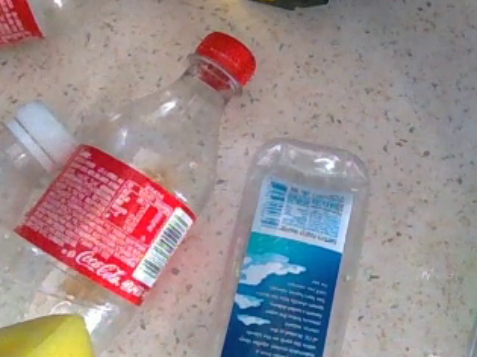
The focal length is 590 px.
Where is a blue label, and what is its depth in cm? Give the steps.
Position in the image: (273, 347)
Endpoints: (240, 279), (332, 299)
Size in the image = √((332 - 240)² + (299 - 279)²) = 94 px
Actual size ≈ 3.9 cm
Distance = focal length × actual size / size in the image = 590 × 3.9 / 94 = 24.5 cm
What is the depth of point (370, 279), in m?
0.31
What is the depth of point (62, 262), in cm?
22.7
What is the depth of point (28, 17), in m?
0.28
